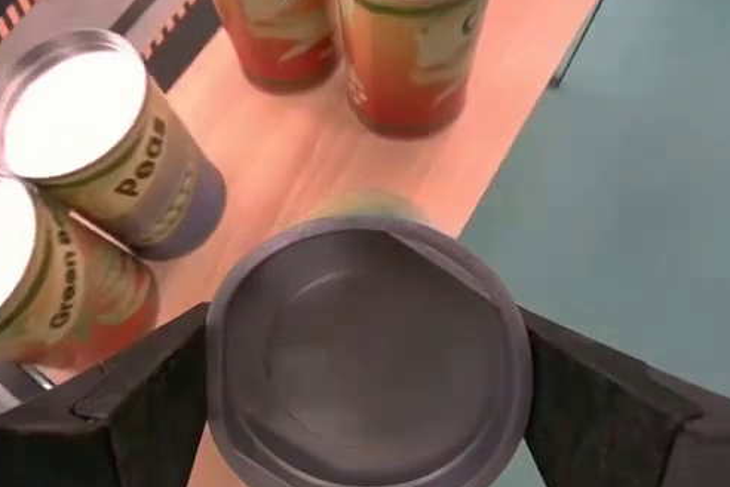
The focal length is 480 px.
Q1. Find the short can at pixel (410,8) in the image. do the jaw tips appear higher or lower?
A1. In the image, the jaw tips appear lower than the short can at pixel (410,8).

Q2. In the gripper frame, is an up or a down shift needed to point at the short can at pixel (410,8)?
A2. Move up.

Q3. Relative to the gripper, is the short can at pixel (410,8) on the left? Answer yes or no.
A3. no

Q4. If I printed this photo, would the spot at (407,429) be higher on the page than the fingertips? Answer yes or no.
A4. No.

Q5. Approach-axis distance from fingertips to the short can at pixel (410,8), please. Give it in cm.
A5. That'd be 10.2 cm.

